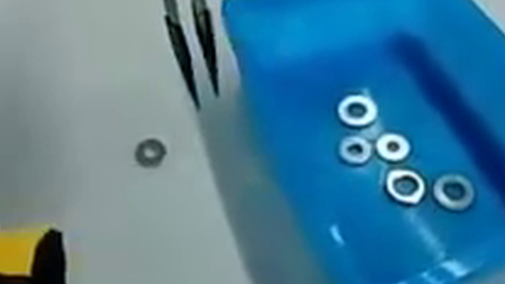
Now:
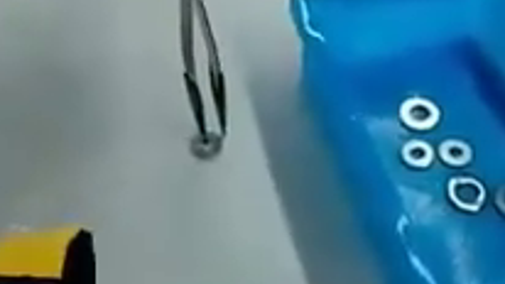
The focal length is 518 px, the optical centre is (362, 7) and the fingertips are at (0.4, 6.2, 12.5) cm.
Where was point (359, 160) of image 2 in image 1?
[296, 159]
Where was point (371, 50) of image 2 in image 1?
[305, 51]
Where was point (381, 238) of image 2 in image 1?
[319, 233]
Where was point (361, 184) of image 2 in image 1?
[299, 182]
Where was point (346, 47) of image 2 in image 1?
[280, 50]
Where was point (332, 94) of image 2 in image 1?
[267, 96]
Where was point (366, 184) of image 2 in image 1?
[304, 182]
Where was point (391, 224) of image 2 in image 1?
[328, 219]
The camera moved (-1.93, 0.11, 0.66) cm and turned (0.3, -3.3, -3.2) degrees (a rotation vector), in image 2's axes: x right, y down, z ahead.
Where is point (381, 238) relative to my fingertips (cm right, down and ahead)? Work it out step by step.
In image 1: (319, 233)
Lens distortion: too large to triangulate
Depth ≈ 18.6 cm
Right of the camera ≈ 0.7 cm
Down from the camera ≈ 8.9 cm
From the fingertips = (right, down, depth) − fingertips = (0.7, 8.9, 18.6) − (0.4, 6.2, 12.5) = (0.3, 2.7, 6.1) cm
Would the fingertips close on that exact spot? no
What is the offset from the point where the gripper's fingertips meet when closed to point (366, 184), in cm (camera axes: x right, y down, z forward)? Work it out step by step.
In image 1: (304, 182)
Lens distortion: too large to triangulate
Depth ≈ 19.1 cm
Right of the camera ≈ 0.2 cm
Down from the camera ≈ 6.8 cm
From the fingertips = (right, down, depth) − fingertips = (0.2, 6.8, 19.1) − (0.4, 6.2, 12.5) = (-0.2, 0.6, 6.6) cm
Would the fingertips close on that exact spot? no
